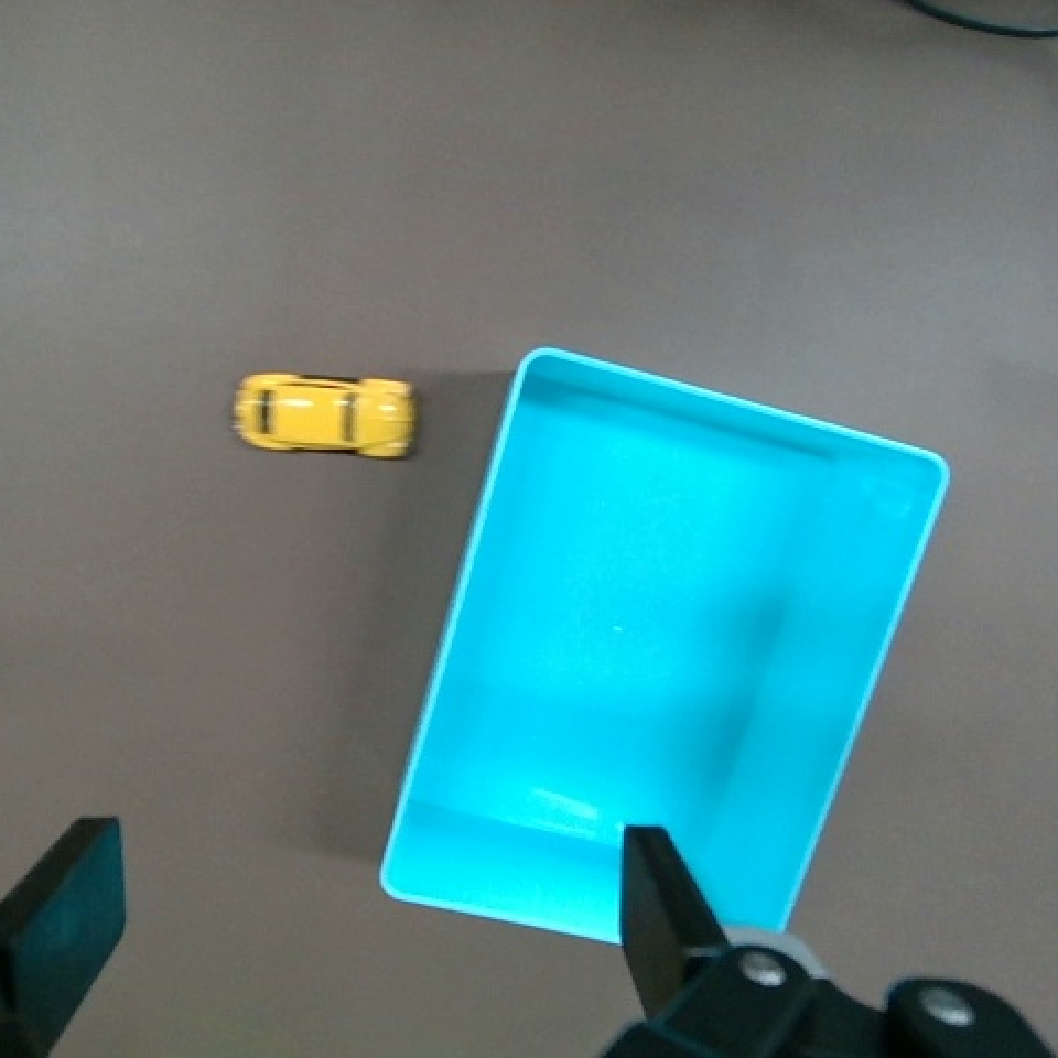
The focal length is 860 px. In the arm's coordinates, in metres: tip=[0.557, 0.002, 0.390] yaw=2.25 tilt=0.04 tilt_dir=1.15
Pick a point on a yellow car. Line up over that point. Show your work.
Yellow car: pixel (285, 413)
Going straight down, the gripper lands at: (402, 534)
Error right in the image ~ -0.067 m
Error up in the image ~ 0.079 m
Image right, in the arm's axes = (cos(yaw), sin(yaw)) = (cos(2.25), sin(2.25)) = (-0.628, 0.778)
Image up, in the arm's axes = (-sin(yaw), cos(yaw)) = (-0.778, -0.628)
Move = error right * image right + error up * image up = -0.067 * (-0.628, 0.778) + 0.079 * (-0.778, -0.628) = (-0.019, -0.102) m
New position = tip + move = (0.557, 0.002) + (-0.019, -0.102) = (0.538, -0.100) m
Distance to move = sqrt((-0.019)**2 + (-0.102)**2) = 0.104 m
Lined up before the move (within 0.02 m)? 0.104 >= 0.02, so no
